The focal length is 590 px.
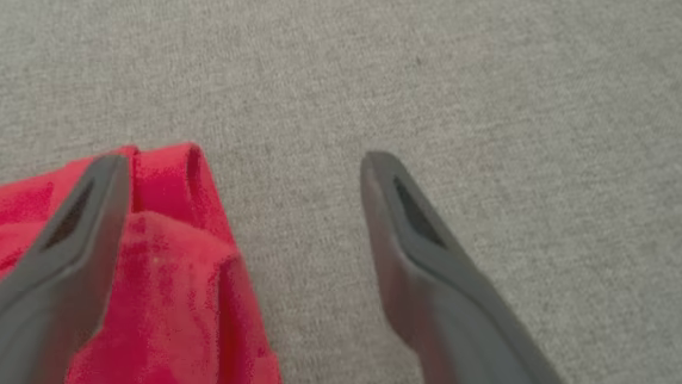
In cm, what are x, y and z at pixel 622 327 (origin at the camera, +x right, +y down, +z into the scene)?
(6.0, 2.8, 13.9)

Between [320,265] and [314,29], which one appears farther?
[314,29]

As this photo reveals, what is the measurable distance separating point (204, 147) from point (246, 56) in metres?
0.037

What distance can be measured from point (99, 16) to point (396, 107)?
0.116 meters

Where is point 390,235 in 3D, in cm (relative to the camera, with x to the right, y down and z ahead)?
(0.7, 0.6, 9.2)

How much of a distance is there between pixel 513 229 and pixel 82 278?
10.4 cm

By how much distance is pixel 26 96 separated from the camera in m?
0.180

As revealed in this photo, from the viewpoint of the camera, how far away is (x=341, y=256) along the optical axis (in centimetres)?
14.8

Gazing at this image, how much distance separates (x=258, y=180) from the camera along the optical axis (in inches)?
6.27

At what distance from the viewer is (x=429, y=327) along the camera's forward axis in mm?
81

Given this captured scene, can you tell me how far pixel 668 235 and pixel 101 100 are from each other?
158mm

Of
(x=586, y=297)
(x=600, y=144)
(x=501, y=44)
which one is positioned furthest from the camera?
(x=501, y=44)

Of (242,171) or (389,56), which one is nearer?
(242,171)

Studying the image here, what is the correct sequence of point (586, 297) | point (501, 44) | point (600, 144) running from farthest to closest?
point (501, 44) > point (600, 144) > point (586, 297)

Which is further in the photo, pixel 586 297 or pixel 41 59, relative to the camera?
pixel 41 59

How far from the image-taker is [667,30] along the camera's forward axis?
18.6cm

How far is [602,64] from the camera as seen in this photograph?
17.9cm

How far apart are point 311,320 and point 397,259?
0.057 m

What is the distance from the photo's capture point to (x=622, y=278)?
14.4 centimetres

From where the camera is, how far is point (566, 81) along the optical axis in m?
0.175

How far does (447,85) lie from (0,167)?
0.135 m

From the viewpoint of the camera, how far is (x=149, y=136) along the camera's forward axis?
0.168m

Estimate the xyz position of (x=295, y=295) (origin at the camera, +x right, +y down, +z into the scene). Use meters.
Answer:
(-0.011, 0.024, 0.143)
